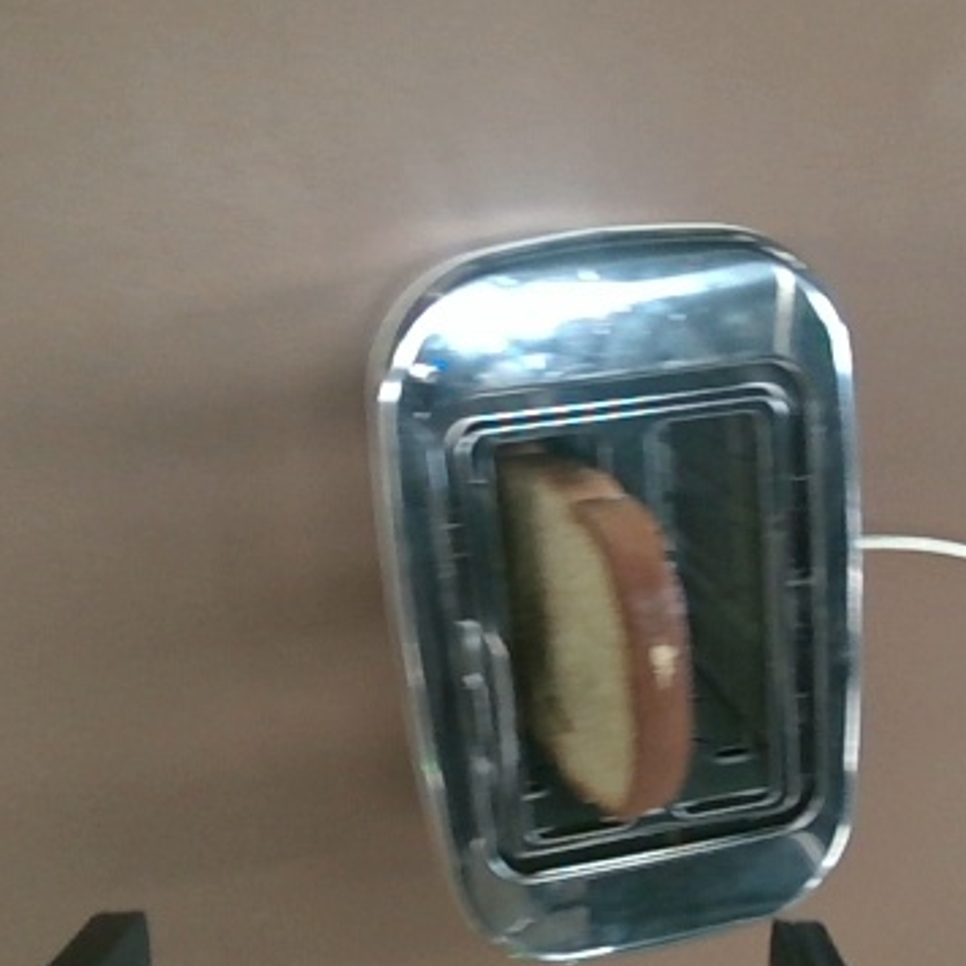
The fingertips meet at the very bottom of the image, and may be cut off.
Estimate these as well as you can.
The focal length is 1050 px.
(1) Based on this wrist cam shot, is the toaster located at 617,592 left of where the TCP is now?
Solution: no
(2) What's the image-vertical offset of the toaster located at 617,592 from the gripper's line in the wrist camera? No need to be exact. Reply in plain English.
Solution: 36 millimetres up in the wrist view.
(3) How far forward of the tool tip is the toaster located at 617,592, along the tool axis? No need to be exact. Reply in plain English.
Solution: Something like 131 millimetres.
